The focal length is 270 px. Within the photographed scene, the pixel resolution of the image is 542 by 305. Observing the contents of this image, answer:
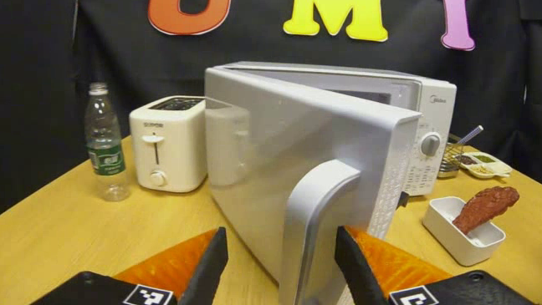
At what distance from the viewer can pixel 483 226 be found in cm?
29.9

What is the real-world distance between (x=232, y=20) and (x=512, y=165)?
1.30 m

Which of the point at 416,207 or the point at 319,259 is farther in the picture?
the point at 416,207

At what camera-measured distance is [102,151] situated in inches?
13.72

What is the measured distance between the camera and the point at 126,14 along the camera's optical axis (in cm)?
62.2

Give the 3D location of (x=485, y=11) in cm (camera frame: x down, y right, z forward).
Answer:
(-58.1, 83.1, 63.7)

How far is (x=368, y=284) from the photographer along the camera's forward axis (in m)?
0.09

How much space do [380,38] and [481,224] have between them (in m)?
0.70

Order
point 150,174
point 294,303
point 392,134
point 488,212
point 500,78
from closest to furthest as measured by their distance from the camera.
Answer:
point 392,134
point 294,303
point 488,212
point 150,174
point 500,78

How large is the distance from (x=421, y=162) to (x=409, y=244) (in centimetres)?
17.1

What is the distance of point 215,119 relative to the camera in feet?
1.10

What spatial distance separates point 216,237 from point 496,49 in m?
1.16

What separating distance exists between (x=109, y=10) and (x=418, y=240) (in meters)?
0.99

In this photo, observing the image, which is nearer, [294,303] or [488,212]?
[294,303]

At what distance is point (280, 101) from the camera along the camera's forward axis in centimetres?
18.8

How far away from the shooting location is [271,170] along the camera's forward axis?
0.709ft

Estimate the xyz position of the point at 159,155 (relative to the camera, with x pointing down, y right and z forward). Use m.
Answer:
(0.010, -0.181, 0.409)

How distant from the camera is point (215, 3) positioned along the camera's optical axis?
667 mm

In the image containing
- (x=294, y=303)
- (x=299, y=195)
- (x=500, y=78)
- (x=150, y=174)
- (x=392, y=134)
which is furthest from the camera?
(x=500, y=78)

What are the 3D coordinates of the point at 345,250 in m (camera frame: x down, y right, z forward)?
(0.058, 0.036, 0.124)

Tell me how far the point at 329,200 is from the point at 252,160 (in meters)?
0.12

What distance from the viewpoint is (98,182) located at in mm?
373

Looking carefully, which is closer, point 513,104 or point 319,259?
point 319,259
